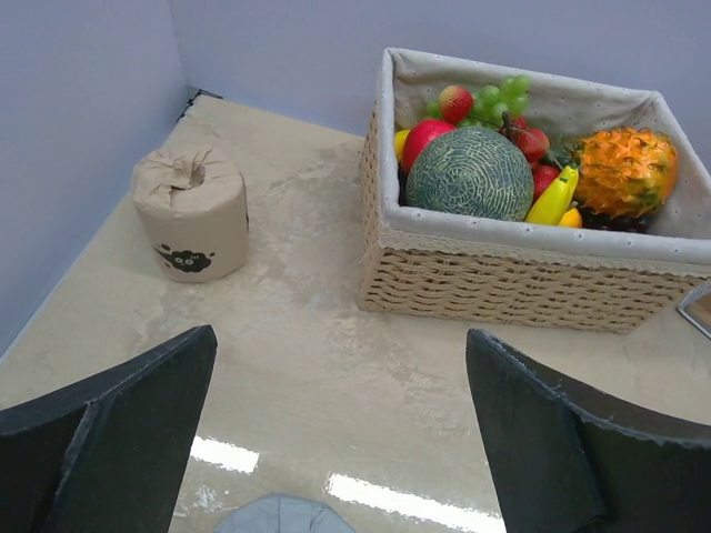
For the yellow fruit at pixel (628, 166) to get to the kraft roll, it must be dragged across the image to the left.
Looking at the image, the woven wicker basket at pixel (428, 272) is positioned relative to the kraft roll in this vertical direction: down.
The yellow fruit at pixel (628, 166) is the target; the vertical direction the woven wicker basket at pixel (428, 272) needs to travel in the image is up.
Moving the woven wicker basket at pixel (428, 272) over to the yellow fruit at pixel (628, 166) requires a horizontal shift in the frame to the right.
